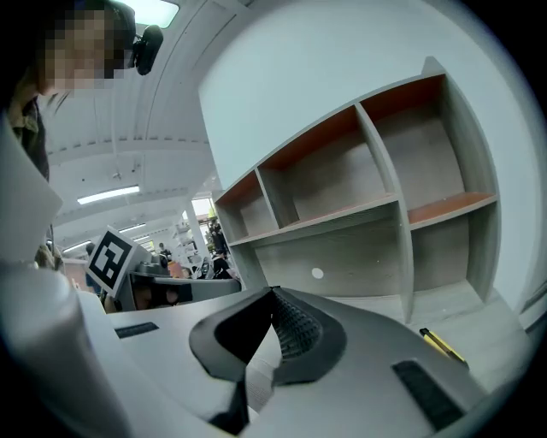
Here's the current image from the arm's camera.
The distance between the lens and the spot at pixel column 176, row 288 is 0.114 meters.
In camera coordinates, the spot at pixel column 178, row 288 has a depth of 0.115 meters.
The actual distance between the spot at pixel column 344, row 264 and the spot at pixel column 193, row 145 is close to 2.873 meters.
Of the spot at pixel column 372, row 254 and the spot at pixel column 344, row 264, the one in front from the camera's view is the spot at pixel column 372, row 254.
